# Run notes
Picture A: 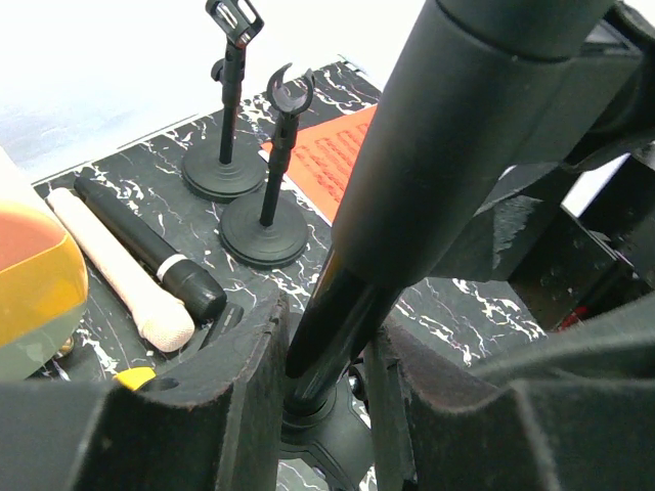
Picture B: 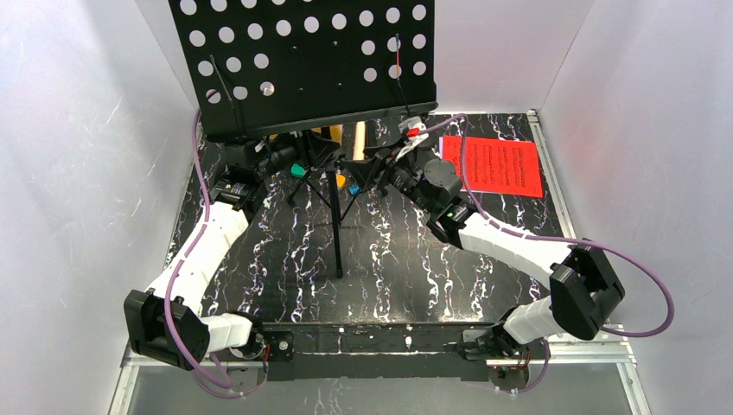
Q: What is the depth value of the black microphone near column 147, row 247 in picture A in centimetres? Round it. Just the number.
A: 48
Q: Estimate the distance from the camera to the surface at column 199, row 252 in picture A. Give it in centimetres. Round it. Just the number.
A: 53
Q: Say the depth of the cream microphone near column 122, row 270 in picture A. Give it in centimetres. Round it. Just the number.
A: 45
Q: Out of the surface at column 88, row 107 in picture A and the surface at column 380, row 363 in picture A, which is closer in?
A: surface at column 380, row 363 in picture A
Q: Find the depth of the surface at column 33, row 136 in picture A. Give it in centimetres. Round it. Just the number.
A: 51
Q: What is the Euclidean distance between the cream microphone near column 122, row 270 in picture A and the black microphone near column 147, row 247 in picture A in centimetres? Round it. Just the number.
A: 4
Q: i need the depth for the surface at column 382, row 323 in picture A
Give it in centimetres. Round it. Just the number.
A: 11
